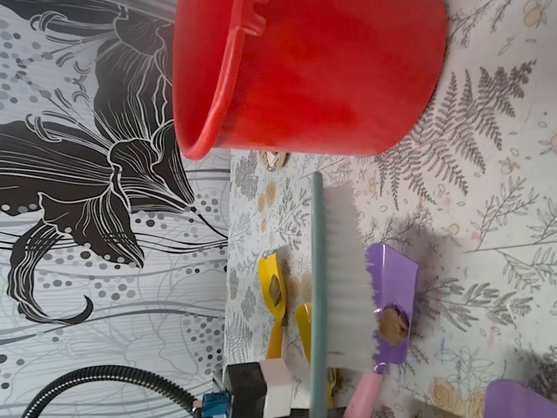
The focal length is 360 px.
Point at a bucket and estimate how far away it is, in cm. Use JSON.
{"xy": [310, 27], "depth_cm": 21.4}
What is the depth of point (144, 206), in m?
0.740
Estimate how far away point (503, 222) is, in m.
0.244
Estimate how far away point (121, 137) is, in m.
0.714
